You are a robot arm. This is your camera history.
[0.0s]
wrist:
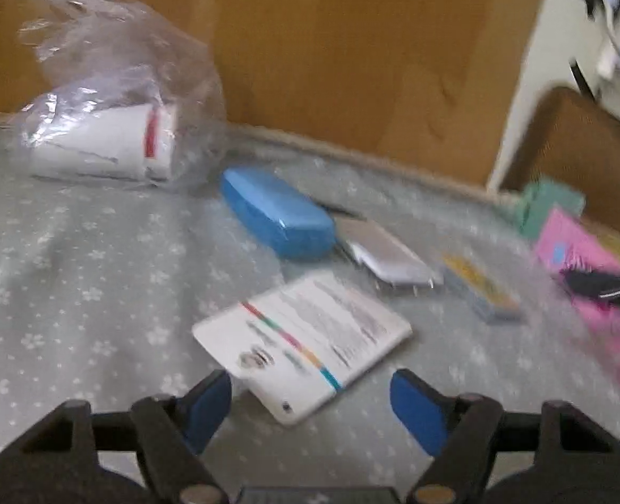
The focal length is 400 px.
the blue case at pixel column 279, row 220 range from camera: 272 millimetres
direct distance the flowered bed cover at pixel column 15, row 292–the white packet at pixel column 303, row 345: 164 millimetres
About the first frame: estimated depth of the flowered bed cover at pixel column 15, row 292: 175 millimetres
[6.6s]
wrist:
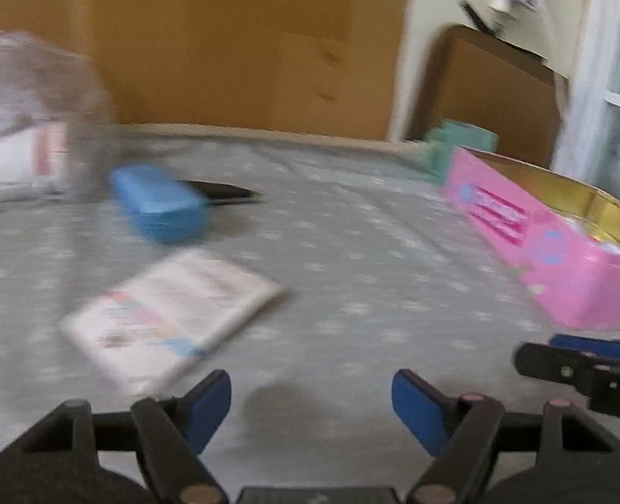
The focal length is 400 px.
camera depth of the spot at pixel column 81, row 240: 275 millimetres
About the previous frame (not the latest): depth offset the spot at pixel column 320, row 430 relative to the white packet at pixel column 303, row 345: -33 millimetres
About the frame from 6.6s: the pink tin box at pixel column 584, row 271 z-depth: 244 millimetres
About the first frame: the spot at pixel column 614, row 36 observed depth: 417 millimetres
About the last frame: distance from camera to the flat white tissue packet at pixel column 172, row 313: 201 millimetres
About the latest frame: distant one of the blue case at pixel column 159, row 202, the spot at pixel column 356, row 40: the spot at pixel column 356, row 40
